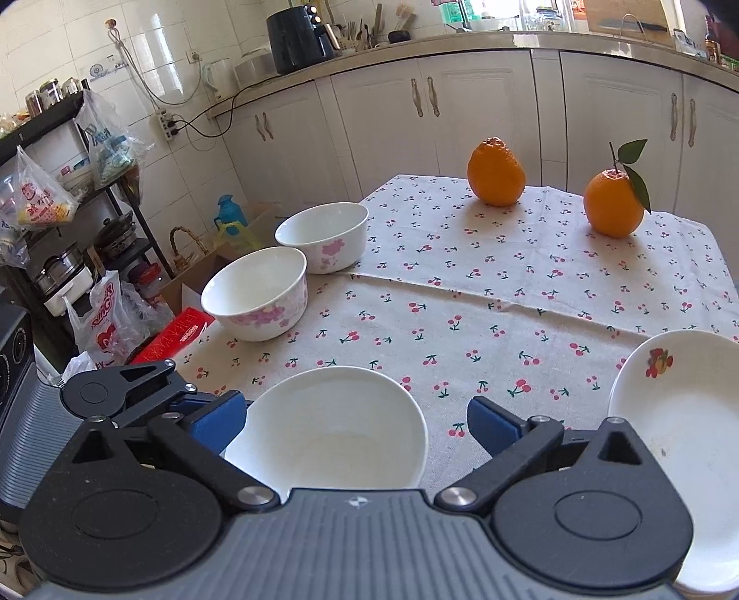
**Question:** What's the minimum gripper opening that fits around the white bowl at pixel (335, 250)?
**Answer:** Best guess: 3.3 in.

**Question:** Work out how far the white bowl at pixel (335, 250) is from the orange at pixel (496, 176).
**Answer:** roughly 9.4 in

